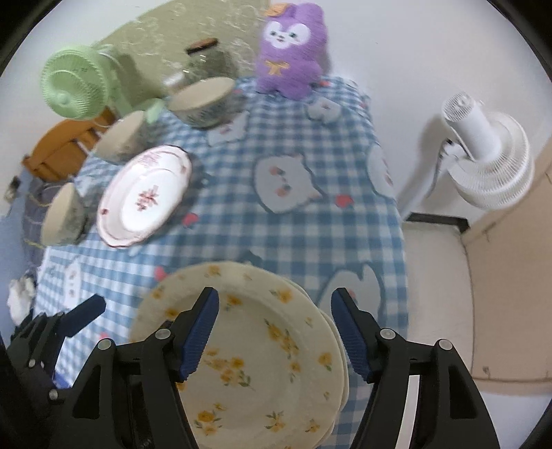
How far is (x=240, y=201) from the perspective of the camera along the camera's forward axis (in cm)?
25.9

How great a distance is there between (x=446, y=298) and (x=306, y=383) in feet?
3.604

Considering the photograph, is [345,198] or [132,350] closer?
[132,350]

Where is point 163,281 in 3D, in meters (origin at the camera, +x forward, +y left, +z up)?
(0.184, 0.108, -0.043)

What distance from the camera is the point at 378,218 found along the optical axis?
0.230 meters

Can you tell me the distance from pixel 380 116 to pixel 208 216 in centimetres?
54.1

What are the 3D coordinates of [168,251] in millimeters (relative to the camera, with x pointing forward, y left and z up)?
(245, 134, -18)

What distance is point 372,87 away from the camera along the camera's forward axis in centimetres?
39.7

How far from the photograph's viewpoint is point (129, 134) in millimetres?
327

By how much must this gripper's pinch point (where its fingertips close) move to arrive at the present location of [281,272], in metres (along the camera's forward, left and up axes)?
(0.090, -0.006, 0.000)

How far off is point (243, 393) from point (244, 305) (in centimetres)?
9.0

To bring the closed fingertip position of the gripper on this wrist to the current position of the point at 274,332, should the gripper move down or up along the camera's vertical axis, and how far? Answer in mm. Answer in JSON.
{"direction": "down", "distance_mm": 46}

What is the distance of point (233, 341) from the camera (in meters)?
0.185

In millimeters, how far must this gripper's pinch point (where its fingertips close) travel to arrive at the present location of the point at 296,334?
53

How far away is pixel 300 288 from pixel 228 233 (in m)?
0.104

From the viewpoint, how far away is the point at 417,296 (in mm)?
837

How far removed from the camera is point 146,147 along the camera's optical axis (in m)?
0.333

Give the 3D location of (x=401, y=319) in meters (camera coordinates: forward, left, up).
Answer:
(0.182, -0.133, -0.086)

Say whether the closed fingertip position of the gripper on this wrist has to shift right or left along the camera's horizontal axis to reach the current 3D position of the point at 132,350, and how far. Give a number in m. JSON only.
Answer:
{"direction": "left", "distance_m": 0.058}

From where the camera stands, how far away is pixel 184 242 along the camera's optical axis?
0.247 metres

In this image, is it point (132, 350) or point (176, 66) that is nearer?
point (132, 350)

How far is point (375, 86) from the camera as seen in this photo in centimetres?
39.2

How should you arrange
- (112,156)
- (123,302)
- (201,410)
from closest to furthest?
(201,410) < (123,302) < (112,156)

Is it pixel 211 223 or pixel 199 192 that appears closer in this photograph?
pixel 211 223

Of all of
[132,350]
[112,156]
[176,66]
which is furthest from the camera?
[176,66]

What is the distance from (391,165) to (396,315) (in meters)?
0.642

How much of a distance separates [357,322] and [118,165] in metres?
0.444
